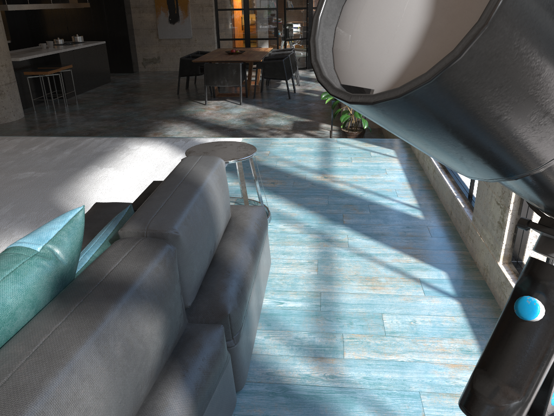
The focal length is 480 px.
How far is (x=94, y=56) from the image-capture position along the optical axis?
10.9 metres

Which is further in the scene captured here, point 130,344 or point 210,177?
point 210,177

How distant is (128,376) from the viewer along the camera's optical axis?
1.14 metres

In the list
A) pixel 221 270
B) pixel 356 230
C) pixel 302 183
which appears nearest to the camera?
pixel 221 270

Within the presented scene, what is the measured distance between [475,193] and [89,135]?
5863mm

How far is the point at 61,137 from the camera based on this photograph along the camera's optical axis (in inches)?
206

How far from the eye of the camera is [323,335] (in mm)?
2100

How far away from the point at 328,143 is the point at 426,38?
15.3ft

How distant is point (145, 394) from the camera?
4.12 feet

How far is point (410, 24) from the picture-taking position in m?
0.24

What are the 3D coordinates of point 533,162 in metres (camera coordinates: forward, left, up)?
(0.29, -0.15, 0.03)

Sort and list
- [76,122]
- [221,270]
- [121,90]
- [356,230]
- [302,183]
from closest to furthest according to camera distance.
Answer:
1. [221,270]
2. [356,230]
3. [302,183]
4. [76,122]
5. [121,90]

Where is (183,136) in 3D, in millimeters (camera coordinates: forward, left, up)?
(6958, 1353, 1040)

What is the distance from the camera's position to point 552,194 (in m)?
0.36

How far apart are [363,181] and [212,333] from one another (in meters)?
2.52

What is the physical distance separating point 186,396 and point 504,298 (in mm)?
1567

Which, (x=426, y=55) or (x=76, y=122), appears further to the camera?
(x=76, y=122)

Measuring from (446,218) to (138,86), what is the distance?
9414mm

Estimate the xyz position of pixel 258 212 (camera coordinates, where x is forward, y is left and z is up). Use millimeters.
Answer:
(2422, 94, -23)

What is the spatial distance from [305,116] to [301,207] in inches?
192

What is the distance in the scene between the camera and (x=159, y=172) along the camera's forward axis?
4.11 metres

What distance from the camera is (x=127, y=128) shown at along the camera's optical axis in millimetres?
7468
